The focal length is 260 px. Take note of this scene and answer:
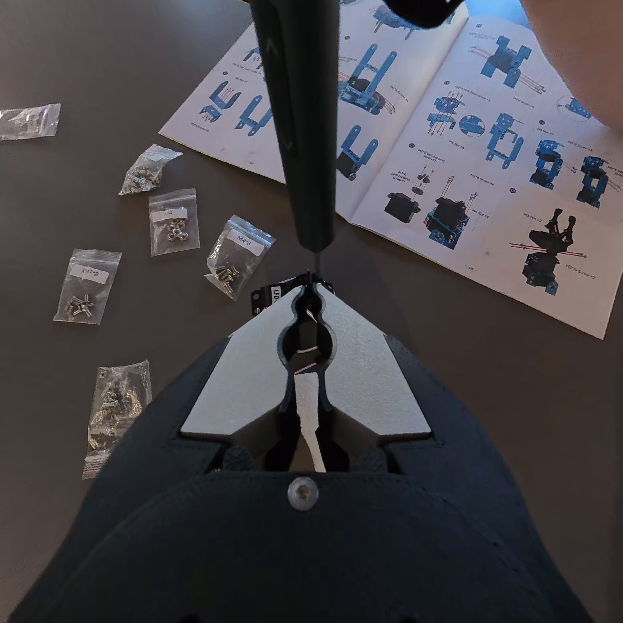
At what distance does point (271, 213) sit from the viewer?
0.744 ft

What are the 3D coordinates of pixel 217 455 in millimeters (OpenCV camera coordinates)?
(-22, 33, 60)

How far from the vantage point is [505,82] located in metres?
0.256

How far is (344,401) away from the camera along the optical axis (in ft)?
0.237

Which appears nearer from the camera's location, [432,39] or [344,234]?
[344,234]

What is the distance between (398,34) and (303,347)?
1.048ft

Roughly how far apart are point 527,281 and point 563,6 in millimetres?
164

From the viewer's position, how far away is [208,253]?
0.715 ft

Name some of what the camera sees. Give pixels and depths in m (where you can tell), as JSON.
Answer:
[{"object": "screwdriver", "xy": [303, 135], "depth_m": 0.065}, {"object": "small black servo", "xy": [266, 298]}, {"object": "dark table", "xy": [101, 67], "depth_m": 0.273}]

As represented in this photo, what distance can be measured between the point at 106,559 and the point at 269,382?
0.046m

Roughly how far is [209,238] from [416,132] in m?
0.212

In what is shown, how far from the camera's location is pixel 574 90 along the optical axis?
20.0 cm

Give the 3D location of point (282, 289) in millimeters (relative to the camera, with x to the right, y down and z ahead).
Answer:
(-22, -16, 195)

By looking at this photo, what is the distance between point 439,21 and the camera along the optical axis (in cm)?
11.1

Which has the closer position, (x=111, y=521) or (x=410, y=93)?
(x=111, y=521)

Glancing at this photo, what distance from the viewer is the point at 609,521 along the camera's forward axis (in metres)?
0.166

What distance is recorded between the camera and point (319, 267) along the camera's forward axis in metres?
0.213

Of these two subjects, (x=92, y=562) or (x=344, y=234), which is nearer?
(x=92, y=562)
